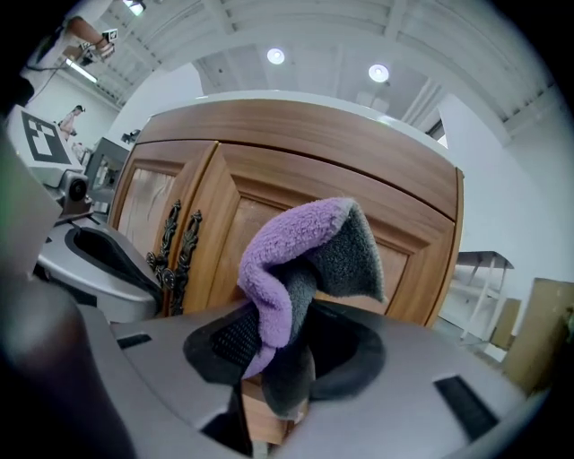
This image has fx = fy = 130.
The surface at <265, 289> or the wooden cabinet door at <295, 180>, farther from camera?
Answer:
I think the wooden cabinet door at <295, 180>.
